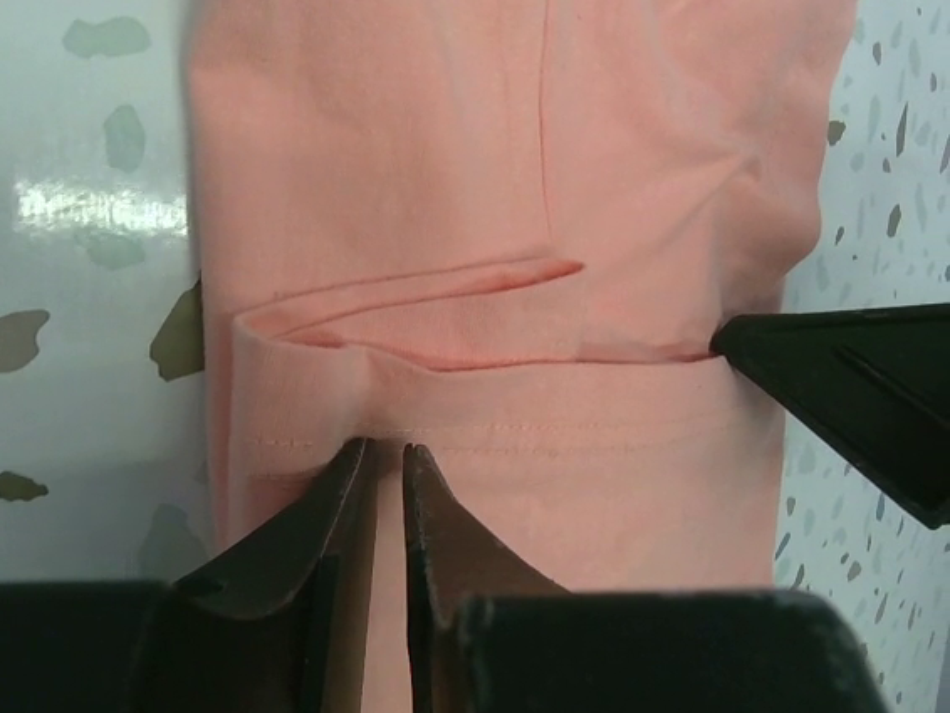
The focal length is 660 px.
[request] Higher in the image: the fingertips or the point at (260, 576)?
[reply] the fingertips
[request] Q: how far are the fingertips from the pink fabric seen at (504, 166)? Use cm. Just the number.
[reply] 7.6
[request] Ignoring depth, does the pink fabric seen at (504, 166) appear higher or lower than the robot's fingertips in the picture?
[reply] higher
